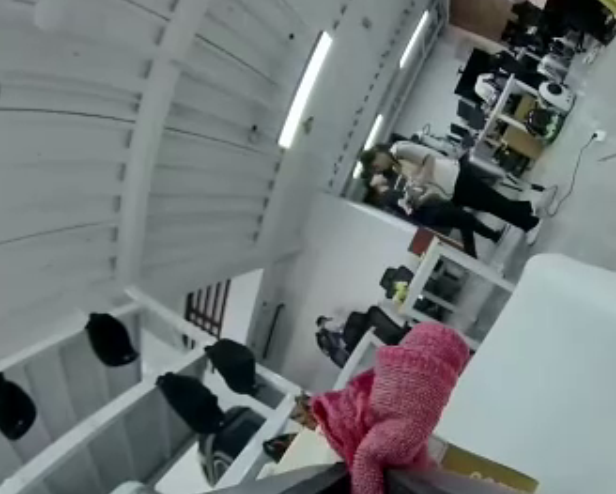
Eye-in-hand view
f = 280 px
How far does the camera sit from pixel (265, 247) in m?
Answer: ~4.27 m
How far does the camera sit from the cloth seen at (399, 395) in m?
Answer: ~0.09 m
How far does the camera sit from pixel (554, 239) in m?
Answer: ~1.64 m
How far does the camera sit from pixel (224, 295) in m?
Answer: ~4.54 m
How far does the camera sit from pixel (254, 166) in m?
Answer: ~3.46 m
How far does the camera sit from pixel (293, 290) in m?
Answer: ~5.14 m
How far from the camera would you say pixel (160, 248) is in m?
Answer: ~2.64 m
